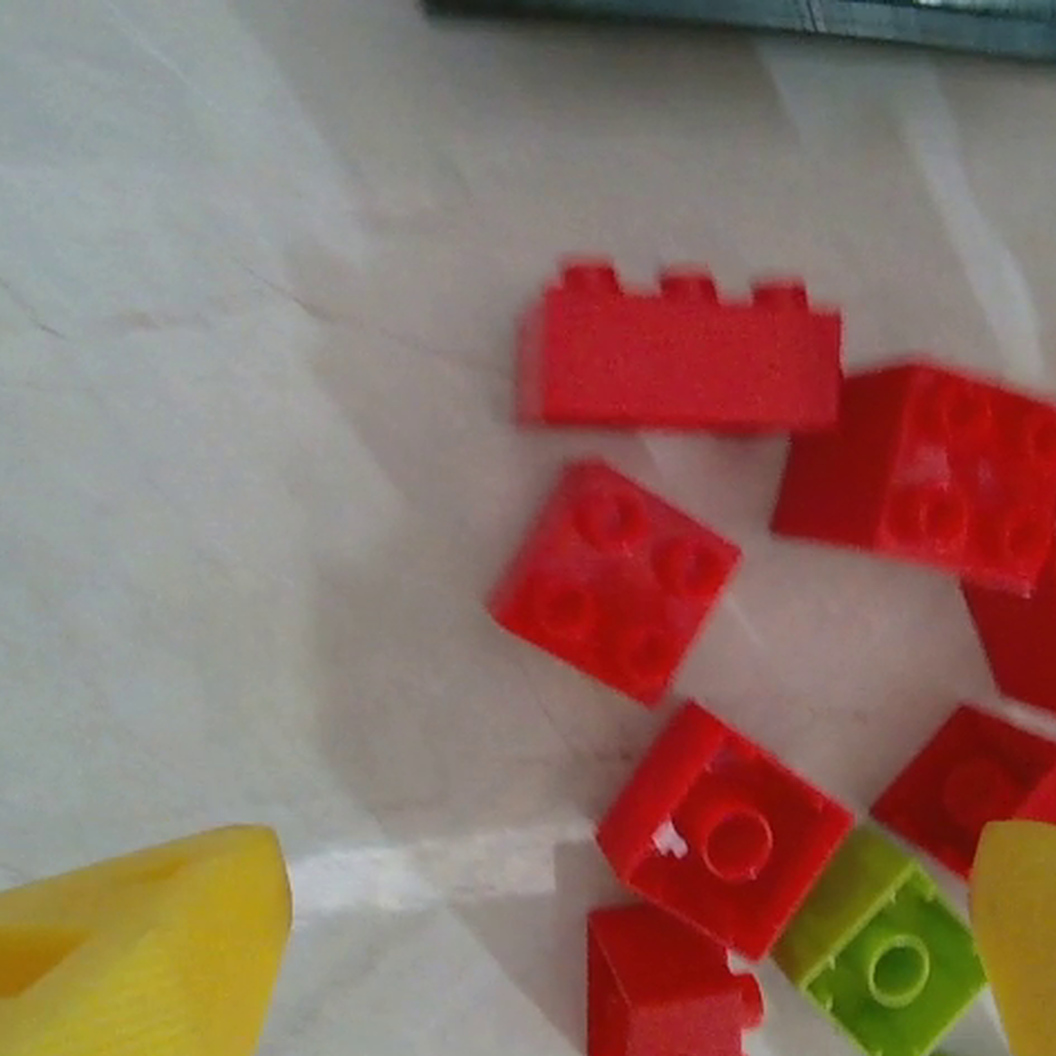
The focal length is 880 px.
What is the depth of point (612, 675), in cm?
14.4
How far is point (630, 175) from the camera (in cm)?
15.9
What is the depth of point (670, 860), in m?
0.150
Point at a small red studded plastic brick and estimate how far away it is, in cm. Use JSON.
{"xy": [715, 831], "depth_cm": 15.3}
